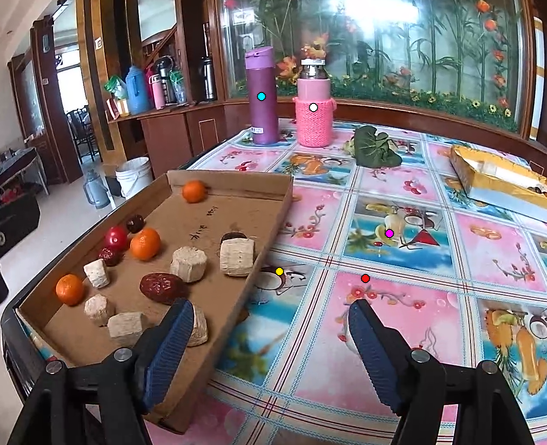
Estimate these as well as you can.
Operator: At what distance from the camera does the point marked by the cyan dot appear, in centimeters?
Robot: 51.5 centimetres.
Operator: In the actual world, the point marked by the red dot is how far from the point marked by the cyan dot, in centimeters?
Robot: 44.5 centimetres.
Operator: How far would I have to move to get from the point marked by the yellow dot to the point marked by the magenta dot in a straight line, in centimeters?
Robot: 13.6 centimetres.
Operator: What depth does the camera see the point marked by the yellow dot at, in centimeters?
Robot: 24.3 centimetres.
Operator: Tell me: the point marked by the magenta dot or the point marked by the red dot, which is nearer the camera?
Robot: The point marked by the red dot.
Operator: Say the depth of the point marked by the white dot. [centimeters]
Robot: 47.8 centimetres.
